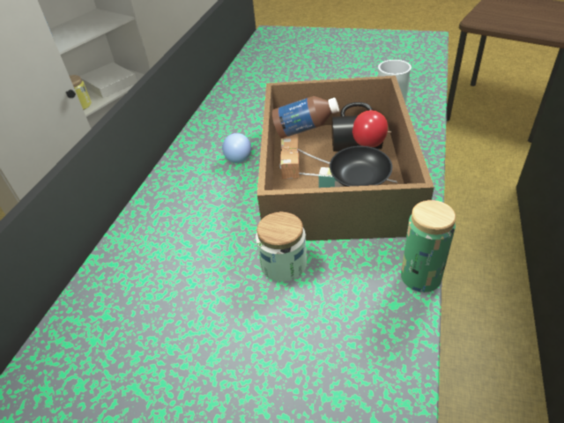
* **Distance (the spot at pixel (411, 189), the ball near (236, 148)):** 16.2 inches
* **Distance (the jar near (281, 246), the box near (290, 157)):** 11.8 inches
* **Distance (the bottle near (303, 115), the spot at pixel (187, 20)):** 34.3 inches
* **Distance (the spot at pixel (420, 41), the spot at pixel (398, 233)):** 34.1 inches
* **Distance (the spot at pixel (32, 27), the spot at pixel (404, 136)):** 44.0 inches
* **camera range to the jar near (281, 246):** 29.4 inches
